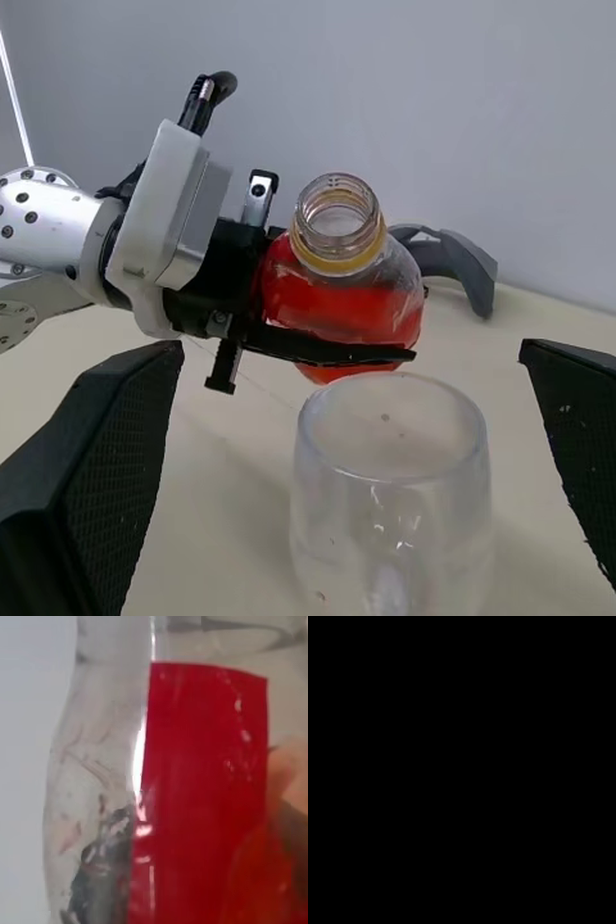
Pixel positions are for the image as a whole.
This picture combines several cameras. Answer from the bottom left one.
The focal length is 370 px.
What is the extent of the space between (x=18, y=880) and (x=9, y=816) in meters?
0.083

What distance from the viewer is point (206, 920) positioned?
5.1 cm

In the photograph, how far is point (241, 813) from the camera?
11.3 cm

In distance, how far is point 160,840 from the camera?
0.248 feet

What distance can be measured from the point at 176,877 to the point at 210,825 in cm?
3.0

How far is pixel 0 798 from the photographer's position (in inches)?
16.72

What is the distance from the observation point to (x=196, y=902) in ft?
0.175

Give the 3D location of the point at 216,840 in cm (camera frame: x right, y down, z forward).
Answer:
(1.3, 1.5, 7.6)

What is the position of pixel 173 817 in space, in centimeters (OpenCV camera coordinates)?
(0.5, 1.2, 9.3)

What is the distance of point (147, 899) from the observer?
2.17 inches

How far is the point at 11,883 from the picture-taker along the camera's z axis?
0.452 metres

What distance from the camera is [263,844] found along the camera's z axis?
0.247 feet

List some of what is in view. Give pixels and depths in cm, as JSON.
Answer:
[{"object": "red drink", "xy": [199, 831], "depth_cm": 8.2}]
